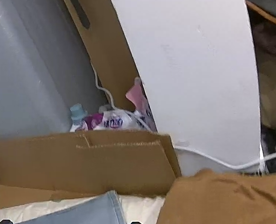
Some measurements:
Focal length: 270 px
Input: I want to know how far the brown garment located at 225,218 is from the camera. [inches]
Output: 18.4
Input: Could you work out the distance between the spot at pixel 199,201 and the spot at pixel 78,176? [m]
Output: 0.395
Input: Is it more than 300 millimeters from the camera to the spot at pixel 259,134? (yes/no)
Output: yes
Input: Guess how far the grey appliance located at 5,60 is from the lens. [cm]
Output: 68.6
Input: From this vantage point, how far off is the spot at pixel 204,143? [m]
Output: 0.603
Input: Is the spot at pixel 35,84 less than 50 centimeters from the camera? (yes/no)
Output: no
